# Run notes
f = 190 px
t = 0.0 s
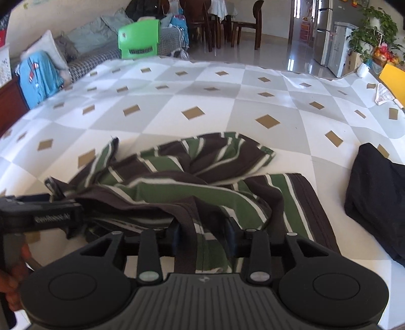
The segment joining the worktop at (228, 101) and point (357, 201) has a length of 0.366 m.
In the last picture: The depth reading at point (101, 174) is 0.263 m.
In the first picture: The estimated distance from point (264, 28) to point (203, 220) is 4.730 m.
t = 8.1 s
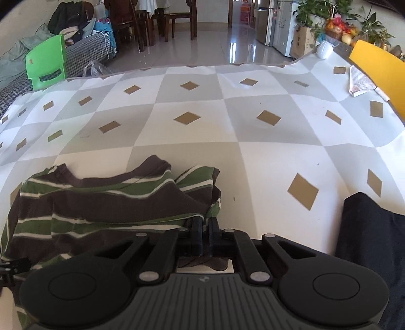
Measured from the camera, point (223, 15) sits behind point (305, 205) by 2.771 m.
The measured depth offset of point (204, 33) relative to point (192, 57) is 0.818 m.
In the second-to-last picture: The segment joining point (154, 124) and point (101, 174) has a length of 0.176 m.
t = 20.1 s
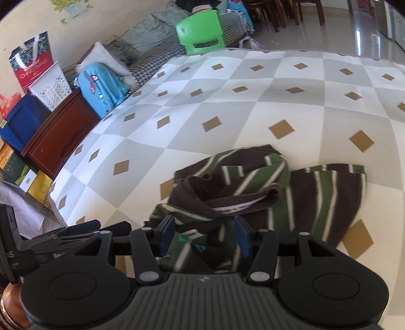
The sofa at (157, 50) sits 1.006 m from the camera.
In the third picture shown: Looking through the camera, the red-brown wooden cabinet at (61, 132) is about 0.795 m away.
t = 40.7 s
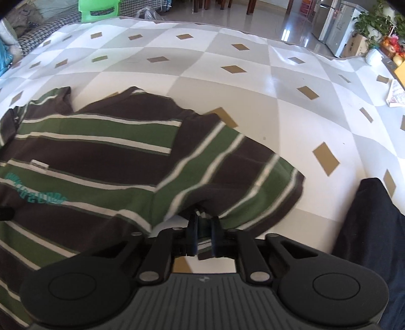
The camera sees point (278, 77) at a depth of 0.349 m.
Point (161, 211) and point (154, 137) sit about 0.080 m from each other.
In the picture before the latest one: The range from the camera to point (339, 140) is 0.274 m.
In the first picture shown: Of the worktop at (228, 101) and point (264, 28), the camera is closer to the worktop at (228, 101).
